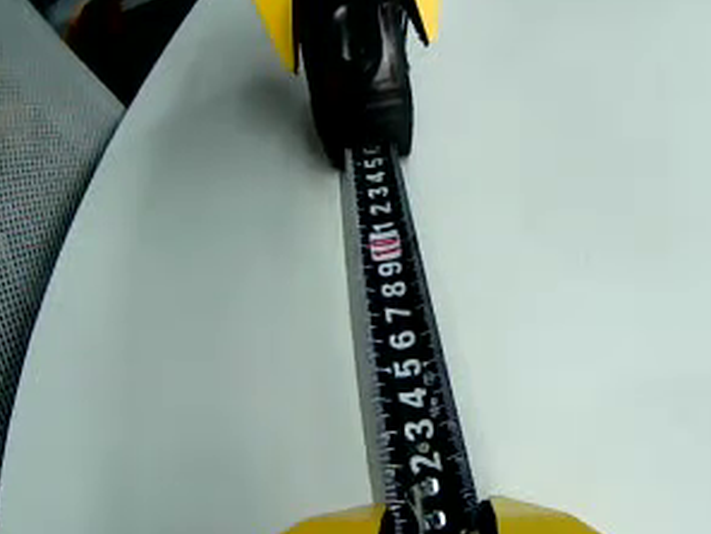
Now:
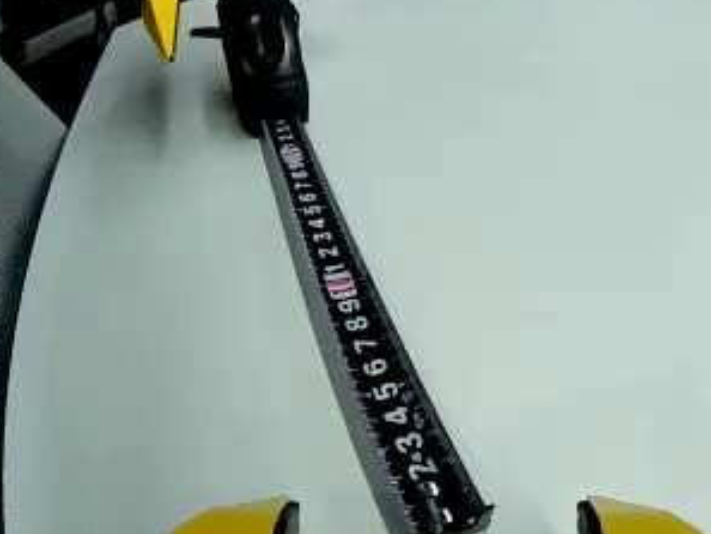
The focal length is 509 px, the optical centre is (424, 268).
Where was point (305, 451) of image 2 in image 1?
out of view
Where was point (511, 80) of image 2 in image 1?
[673, 131]
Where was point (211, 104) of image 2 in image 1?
[289, 107]
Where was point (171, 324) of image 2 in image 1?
[186, 444]
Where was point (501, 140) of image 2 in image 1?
[661, 227]
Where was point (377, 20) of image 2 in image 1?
[506, 19]
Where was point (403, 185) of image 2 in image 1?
[526, 285]
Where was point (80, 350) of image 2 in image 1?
[77, 442]
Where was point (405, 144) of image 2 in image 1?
[535, 215]
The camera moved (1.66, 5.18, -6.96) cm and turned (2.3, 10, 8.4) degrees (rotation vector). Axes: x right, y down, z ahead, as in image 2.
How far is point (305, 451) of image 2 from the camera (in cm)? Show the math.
Same point in image 1: out of view, so can't triangulate
Depth by eye ≈ 16.2 cm
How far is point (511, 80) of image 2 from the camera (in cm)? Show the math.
Same point in image 1: (673, 131)
Lens distortion: too large to triangulate
Depth by eye ≈ 32.5 cm
